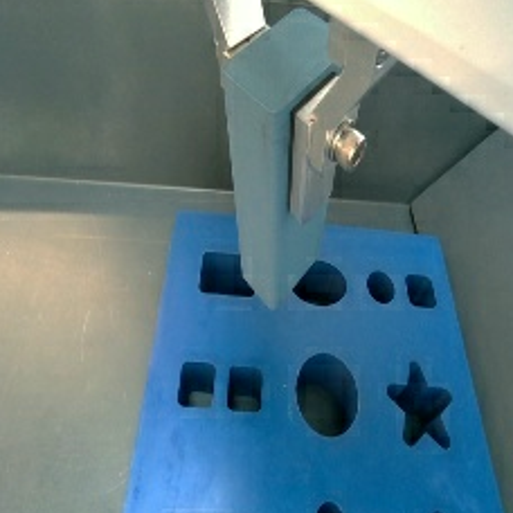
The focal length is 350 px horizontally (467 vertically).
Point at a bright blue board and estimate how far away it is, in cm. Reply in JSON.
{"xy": [194, 462], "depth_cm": 21.6}
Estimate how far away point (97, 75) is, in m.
0.316
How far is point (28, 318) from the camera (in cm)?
30.0
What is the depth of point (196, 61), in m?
0.315
